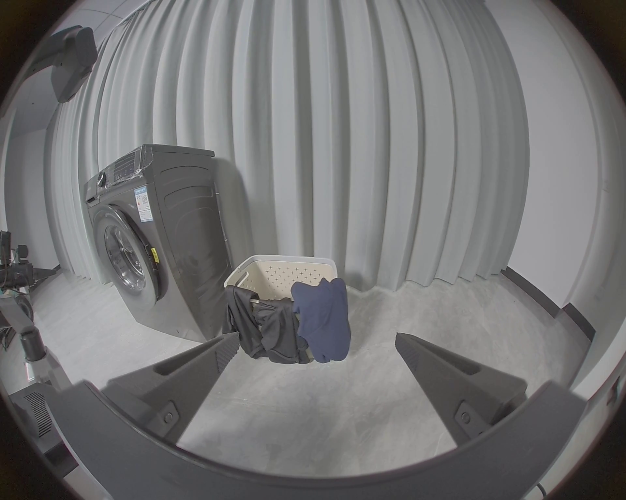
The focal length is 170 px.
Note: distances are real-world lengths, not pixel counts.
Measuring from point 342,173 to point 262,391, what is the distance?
99.9 centimetres

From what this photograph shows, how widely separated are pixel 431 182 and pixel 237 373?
52.62 inches

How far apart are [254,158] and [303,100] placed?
37.6 centimetres

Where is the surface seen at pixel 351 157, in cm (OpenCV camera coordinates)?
(19.5, -47.5, 79.4)

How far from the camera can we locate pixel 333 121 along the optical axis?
0.661m

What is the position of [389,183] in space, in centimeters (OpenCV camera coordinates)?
(40.6, -35.4, 82.6)

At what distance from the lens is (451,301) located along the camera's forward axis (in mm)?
862

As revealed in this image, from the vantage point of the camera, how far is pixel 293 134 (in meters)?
0.691

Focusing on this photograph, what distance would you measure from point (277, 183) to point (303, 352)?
0.796m

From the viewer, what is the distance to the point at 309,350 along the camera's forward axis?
582 millimetres

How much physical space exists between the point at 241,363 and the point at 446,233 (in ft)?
4.435

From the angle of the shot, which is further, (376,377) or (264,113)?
(264,113)

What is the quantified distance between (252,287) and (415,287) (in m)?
1.008

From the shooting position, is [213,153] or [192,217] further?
[213,153]

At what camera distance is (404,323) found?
2.530ft

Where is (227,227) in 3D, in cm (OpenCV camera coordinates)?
(-47.8, -12.4, 88.6)

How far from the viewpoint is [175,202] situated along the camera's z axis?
1.600ft

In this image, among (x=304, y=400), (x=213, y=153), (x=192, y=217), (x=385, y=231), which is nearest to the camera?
(x=304, y=400)

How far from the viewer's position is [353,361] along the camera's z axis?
1.997 ft

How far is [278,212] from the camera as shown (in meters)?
0.914

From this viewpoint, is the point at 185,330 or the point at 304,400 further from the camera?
the point at 185,330

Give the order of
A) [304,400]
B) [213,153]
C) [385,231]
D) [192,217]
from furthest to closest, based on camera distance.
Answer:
[385,231] → [213,153] → [192,217] → [304,400]

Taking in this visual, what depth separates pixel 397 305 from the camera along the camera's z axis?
896mm
